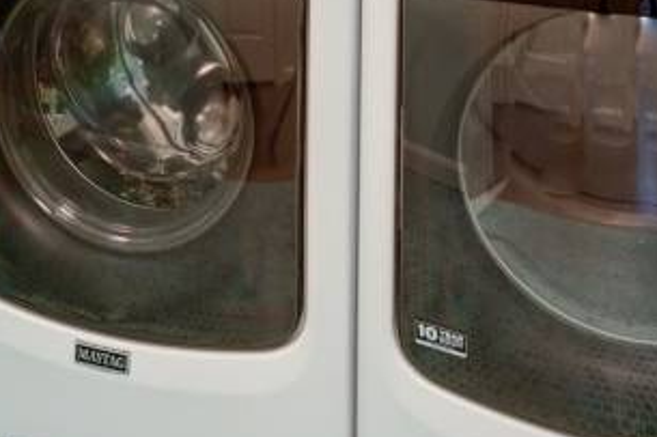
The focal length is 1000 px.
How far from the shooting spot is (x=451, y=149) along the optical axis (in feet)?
3.65

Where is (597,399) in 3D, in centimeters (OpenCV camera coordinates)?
(28, 19, 110)

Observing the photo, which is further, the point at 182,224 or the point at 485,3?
the point at 182,224

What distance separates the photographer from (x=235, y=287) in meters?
1.21

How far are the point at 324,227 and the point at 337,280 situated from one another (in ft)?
0.22

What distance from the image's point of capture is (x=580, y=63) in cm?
103

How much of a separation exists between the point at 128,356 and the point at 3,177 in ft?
0.95

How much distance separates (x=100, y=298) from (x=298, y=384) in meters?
0.28

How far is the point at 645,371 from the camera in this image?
3.58 ft

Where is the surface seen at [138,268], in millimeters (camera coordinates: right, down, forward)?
(-240, 63, 1255)

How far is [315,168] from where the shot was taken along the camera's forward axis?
1.16 metres

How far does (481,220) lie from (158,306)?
41cm

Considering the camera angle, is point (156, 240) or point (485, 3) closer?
point (485, 3)

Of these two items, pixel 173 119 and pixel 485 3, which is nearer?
pixel 485 3

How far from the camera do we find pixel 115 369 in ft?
4.13

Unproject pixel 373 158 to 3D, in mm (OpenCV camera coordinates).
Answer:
(50, -68, 1147)

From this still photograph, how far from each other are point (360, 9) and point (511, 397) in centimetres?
46

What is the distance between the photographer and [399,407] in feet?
3.93

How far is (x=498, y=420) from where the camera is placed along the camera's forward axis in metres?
1.14

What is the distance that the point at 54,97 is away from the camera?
4.24 ft

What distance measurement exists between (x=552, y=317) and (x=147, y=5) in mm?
596
